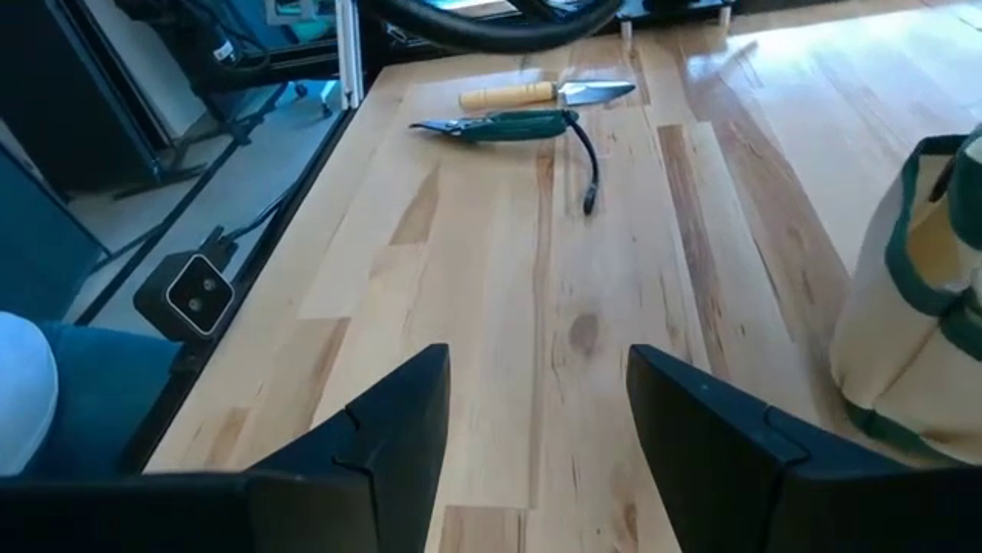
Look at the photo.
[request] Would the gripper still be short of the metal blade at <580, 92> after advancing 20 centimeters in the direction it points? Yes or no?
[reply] yes
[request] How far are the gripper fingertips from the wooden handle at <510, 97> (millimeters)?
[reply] 429 millimeters
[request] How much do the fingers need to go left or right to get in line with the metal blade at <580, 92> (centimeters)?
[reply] 6.7 centimeters to the right
